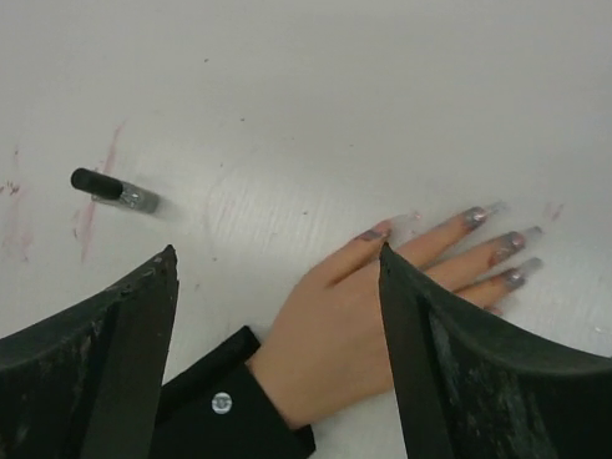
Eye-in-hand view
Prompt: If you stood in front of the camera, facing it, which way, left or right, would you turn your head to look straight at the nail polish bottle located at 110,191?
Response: right

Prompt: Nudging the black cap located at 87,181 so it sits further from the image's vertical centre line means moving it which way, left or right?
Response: left

